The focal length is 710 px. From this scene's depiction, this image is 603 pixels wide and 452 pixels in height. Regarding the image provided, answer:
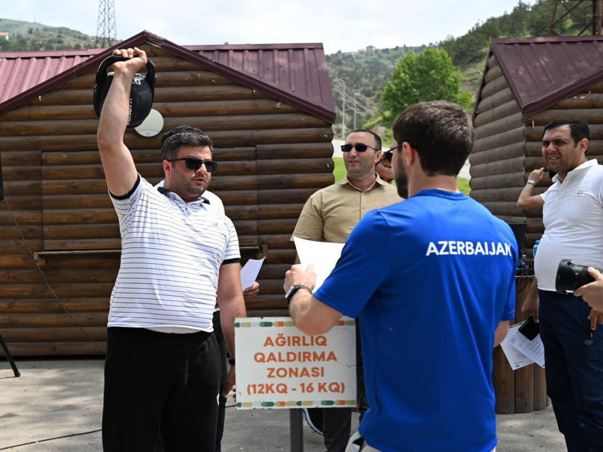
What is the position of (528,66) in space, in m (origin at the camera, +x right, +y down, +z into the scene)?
(2.87, -2.01, 9.01)

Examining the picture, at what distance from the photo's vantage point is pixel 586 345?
4372mm

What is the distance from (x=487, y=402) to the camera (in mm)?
2232

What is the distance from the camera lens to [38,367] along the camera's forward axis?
26.2ft

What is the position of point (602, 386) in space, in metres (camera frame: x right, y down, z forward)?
(1.81, 0.96, 4.29)

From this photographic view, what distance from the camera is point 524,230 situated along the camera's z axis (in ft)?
24.9

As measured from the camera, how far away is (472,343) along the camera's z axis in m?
2.19

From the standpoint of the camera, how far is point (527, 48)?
9340 millimetres

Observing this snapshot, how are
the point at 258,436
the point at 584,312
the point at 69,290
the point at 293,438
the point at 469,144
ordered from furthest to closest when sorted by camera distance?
the point at 69,290 > the point at 258,436 > the point at 584,312 > the point at 293,438 > the point at 469,144

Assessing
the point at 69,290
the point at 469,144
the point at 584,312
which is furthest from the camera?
the point at 69,290

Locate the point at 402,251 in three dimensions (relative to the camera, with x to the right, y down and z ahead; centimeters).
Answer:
(30, 8, 211)

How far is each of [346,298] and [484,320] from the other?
45cm

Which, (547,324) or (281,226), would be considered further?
(281,226)

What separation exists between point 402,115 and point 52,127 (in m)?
6.83

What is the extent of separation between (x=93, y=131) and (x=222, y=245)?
5334mm

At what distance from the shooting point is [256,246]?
832 centimetres

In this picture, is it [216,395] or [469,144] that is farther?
[216,395]

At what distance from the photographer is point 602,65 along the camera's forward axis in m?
8.34

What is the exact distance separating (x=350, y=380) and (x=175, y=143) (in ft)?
5.23

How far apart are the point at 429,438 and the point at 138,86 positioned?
2093 mm

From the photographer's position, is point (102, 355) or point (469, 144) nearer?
point (469, 144)

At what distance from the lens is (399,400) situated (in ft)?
7.09

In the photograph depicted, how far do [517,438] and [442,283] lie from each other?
3861 millimetres
